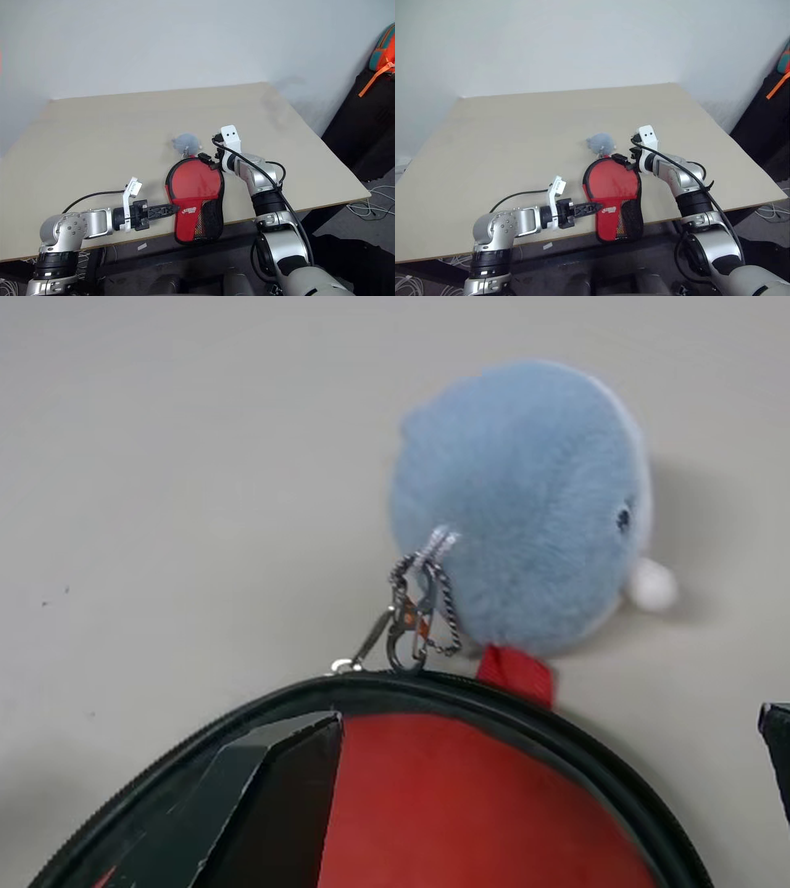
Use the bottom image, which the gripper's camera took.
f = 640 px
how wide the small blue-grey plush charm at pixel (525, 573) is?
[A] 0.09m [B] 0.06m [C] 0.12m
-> B
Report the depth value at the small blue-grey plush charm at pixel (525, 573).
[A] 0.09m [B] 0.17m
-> B
